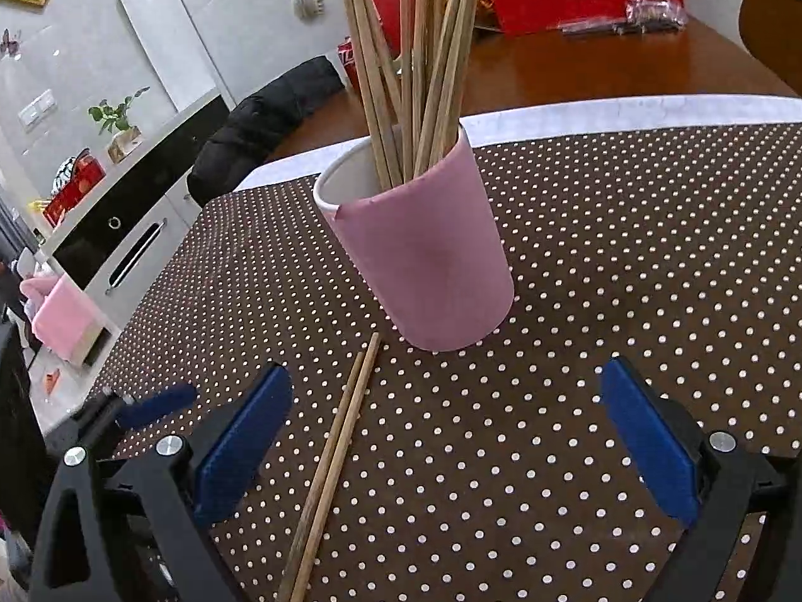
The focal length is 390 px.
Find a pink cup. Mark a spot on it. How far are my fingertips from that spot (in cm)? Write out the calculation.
Where the fingertips would meet: at (449, 360), depth ≈ 12.9 cm
Pink cup: at (425, 246), depth ≈ 17.9 cm
Forward = object depth − fingertip depth = 17.9 − 12.9 = 5.0 cm
Right of the fingertips ≈ -1.1 cm
Down from the fingertips ≈ -4.0 cm
Total distance = √(forward² + right² + down²) = √(5.0² + (-1.1)² + (-4.0)²) = 6.5 cm
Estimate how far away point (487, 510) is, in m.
0.151
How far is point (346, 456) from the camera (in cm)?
19.4
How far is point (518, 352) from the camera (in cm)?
21.1
